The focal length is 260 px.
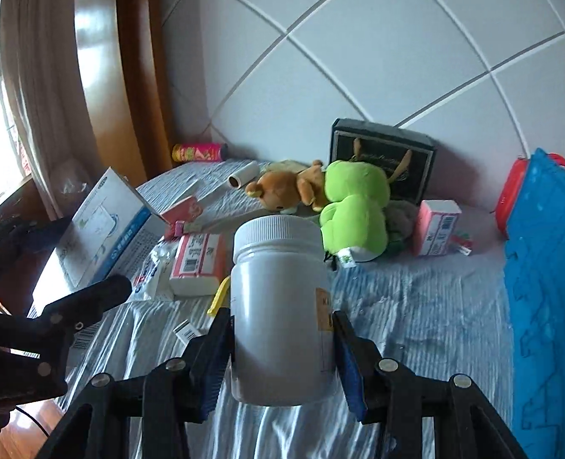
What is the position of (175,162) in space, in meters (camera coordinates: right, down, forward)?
(-0.408, -0.260, 0.915)

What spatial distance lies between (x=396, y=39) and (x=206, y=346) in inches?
31.06

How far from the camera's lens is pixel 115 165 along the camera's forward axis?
3.132 ft

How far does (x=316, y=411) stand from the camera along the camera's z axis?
0.281 meters

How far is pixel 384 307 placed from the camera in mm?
414

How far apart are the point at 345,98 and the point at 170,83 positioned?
2.088 feet

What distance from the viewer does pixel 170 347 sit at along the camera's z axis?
0.356 metres

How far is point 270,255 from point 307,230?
0.78 inches

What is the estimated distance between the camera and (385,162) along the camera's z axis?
2.047ft

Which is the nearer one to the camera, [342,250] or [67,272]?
[67,272]

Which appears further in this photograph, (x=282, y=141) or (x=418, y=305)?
(x=282, y=141)

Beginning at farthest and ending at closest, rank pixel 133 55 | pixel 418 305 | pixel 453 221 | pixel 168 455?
pixel 133 55 > pixel 453 221 > pixel 418 305 > pixel 168 455

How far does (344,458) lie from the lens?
8.79 inches

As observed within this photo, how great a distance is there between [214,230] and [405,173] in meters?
0.501

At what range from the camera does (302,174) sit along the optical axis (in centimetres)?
57.8

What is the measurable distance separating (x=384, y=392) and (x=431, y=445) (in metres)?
0.334

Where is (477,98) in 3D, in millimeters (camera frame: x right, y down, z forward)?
(551, -386, 514)

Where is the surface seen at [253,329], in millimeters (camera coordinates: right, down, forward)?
(-11, 37, 92)

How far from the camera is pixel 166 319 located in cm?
39.8

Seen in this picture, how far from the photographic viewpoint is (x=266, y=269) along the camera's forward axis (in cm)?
10.1

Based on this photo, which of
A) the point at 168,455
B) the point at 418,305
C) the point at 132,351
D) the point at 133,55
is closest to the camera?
the point at 168,455

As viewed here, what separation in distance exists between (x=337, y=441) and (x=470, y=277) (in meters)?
0.438

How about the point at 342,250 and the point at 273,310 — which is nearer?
the point at 273,310
